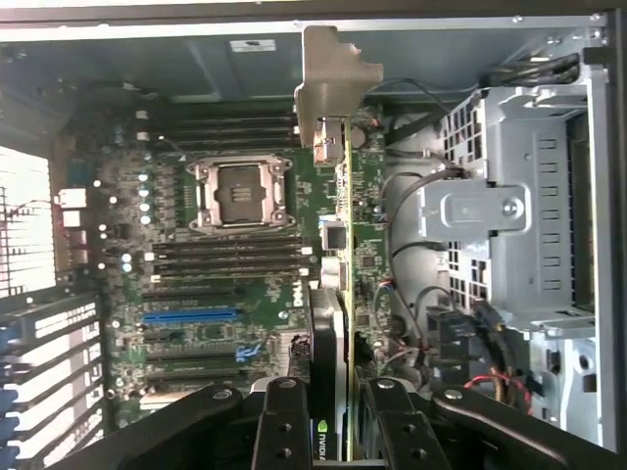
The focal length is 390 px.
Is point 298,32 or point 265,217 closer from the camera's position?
point 298,32

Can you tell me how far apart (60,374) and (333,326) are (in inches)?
11.29

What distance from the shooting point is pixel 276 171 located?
0.38 meters

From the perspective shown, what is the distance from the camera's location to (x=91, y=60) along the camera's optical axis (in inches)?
10.76

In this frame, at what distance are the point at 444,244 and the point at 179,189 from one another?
0.27 meters

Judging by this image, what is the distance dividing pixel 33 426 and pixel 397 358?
0.31 metres

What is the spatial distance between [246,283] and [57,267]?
0.17 metres

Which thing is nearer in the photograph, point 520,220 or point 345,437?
point 345,437

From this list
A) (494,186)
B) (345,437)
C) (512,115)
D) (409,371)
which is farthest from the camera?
(409,371)

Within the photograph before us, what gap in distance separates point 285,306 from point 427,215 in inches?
6.49

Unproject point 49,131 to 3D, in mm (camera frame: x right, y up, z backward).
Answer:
(-218, 89, -316)

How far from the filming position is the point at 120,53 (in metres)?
0.27

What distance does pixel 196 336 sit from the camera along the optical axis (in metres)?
0.38

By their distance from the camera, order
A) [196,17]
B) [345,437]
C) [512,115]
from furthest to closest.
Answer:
[512,115]
[196,17]
[345,437]

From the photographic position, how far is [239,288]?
1.245ft

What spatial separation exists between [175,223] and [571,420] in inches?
14.63

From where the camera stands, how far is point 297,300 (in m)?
0.38

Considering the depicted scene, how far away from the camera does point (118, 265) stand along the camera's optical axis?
376mm

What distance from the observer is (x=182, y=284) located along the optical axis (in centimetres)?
37.7

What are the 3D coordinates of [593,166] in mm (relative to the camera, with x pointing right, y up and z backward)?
(177, 46, -240)

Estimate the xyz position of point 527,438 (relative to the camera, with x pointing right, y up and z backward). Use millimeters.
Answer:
(46, -42, -81)

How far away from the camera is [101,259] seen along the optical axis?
373 mm

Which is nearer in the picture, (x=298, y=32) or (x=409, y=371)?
(x=298, y=32)
